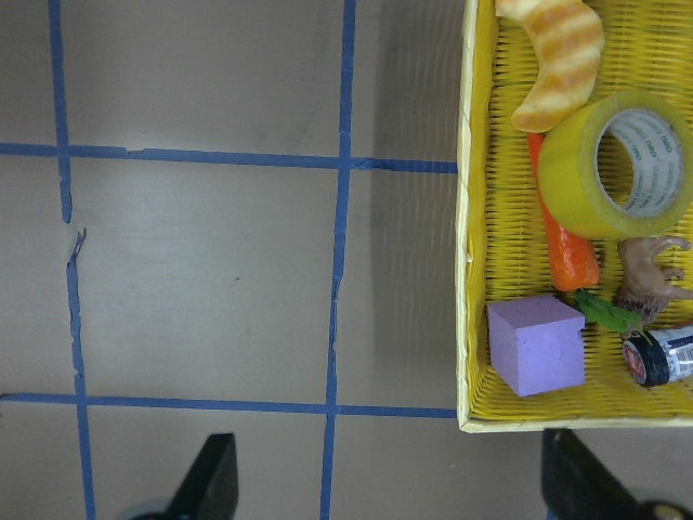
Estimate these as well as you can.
sideways move to the tape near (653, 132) - Right by 9 inches.
end effector to the tape axial - 10 inches.
the tape vertical alignment error from the gripper axis, hand camera - Up by 5 inches.
